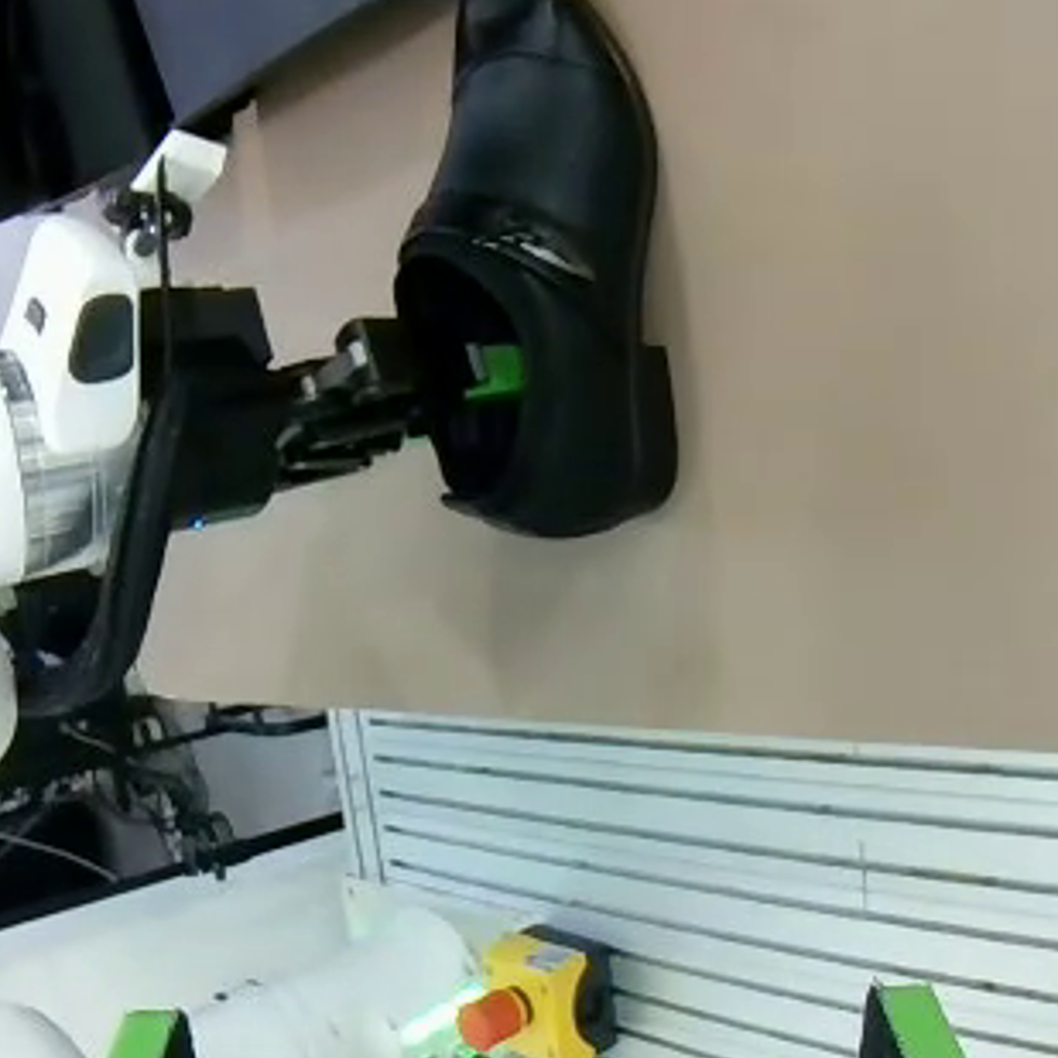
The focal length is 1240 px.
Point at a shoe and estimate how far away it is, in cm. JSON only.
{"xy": [522, 268], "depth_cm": 47.1}
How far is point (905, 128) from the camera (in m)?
0.410
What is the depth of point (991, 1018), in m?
0.619
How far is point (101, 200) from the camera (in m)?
0.901
